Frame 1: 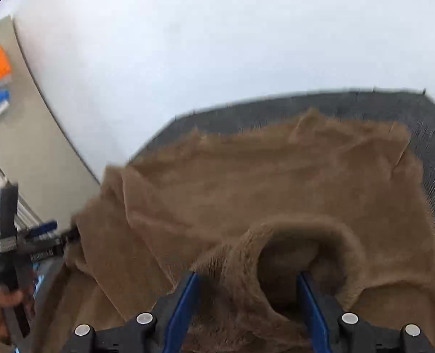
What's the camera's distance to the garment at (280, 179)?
From where the picture was taken, the garment at (280, 179) is about 0.244 meters away.
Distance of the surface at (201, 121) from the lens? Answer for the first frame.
The surface at (201, 121) is at a depth of 0.605 meters.
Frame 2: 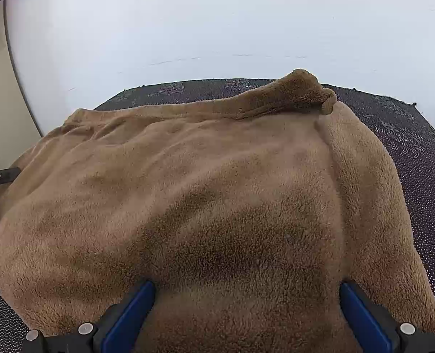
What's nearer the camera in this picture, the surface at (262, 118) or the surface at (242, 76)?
The nearer to the camera, of the surface at (262, 118) and the surface at (242, 76), is the surface at (262, 118).
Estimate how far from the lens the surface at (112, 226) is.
Relative to the camera, the surface at (112, 226) sits at a depth of 0.132 meters.
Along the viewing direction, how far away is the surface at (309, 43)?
The camera's distance to the surface at (309, 43) comes out to 0.413 meters.
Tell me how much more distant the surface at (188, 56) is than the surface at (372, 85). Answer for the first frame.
The depth gap between the surface at (372, 85) and the farther surface at (188, 56) is 0.151 meters.
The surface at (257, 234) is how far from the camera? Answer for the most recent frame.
The distance between the lens and the surface at (257, 234) is 0.112 meters.
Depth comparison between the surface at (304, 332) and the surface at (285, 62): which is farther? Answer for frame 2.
Between the surface at (304, 332) and the surface at (285, 62), the more distant from the lens is the surface at (285, 62).
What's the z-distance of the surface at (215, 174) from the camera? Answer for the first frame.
The estimated depth of the surface at (215, 174) from the camera is 0.306 meters.
